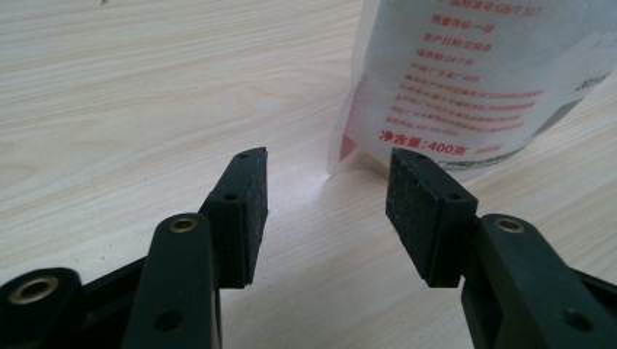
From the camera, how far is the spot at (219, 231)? It's 0.080 m away.
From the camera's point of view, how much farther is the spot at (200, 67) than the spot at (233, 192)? Roughly 0.123 m farther from the camera.
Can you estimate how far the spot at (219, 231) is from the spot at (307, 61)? Approximately 0.166 m.
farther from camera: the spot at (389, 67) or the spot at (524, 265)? The spot at (389, 67) is the farther one.
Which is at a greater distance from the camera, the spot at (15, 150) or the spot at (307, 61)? The spot at (307, 61) is farther.
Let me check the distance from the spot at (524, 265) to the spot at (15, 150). ~0.220 m
